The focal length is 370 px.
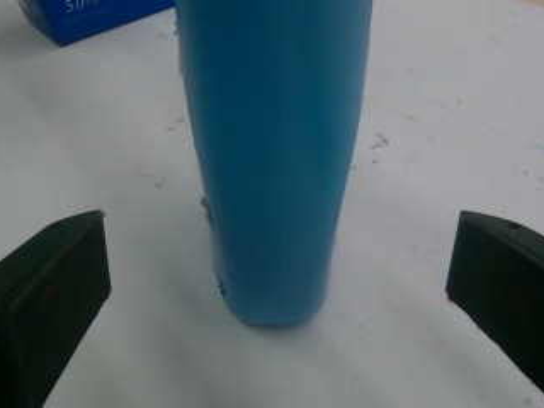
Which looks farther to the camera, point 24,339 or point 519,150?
point 519,150

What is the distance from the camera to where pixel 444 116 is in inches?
12.07

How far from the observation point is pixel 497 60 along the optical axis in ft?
1.18

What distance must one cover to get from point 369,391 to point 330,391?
0.02m

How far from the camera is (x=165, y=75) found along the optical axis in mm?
359

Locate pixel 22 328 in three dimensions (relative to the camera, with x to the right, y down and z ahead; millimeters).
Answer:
(-42, 21, 58)

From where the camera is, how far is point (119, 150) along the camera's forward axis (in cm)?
29.5

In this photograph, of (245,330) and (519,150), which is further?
(519,150)

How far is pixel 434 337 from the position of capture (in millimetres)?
192

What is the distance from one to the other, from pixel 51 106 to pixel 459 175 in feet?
1.18

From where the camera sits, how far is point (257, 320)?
0.597ft

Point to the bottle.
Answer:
(274, 153)

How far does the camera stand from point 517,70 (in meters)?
0.35

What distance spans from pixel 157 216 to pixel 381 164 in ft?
0.54

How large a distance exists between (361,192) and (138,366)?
17.3 cm

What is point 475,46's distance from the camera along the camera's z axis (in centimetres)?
37.8

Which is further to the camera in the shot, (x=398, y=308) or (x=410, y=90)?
(x=410, y=90)

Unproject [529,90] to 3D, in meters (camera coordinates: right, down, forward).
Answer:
(0.215, -0.095, 0.326)
